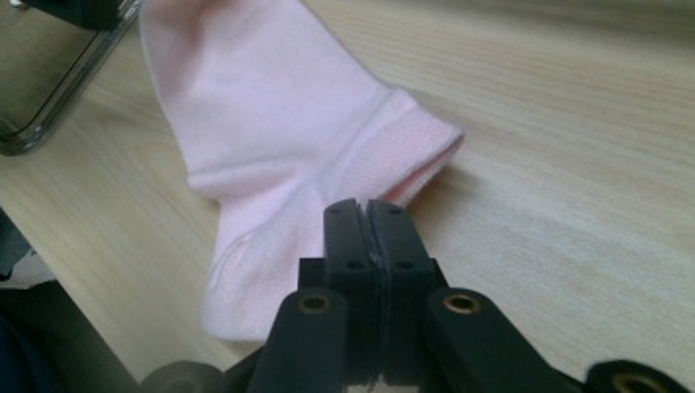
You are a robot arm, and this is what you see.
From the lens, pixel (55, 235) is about 19.7 centimetres away.
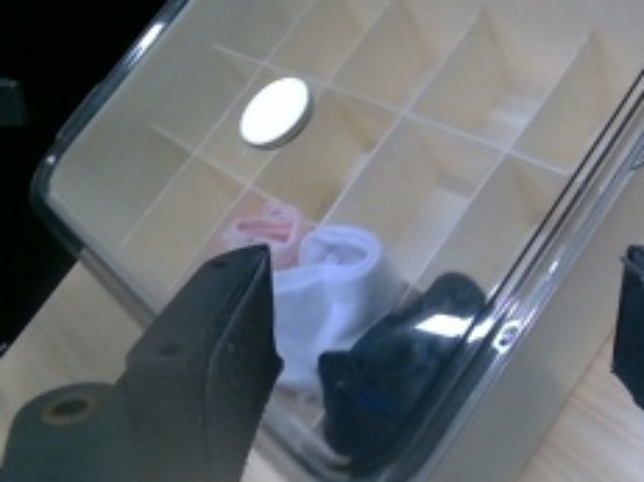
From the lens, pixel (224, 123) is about 34.4 centimetres away.
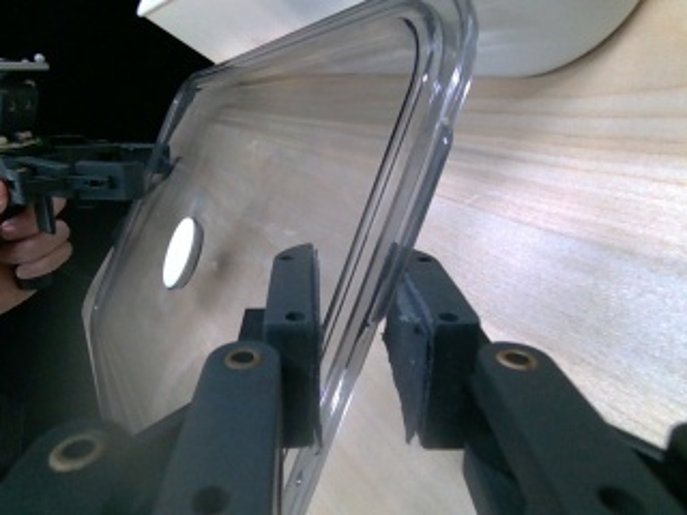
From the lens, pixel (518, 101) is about 14.3 centimetres away.
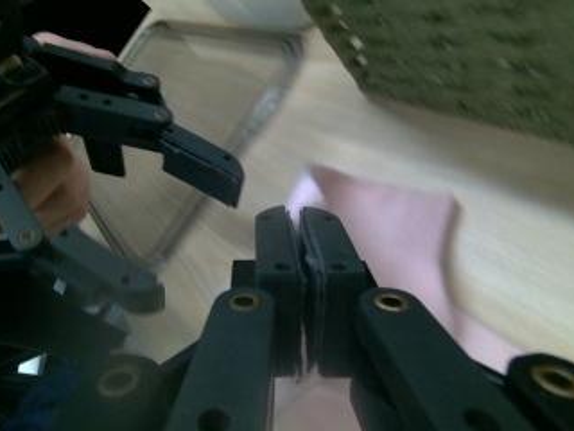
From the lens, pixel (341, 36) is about 17.9 centimetres away.
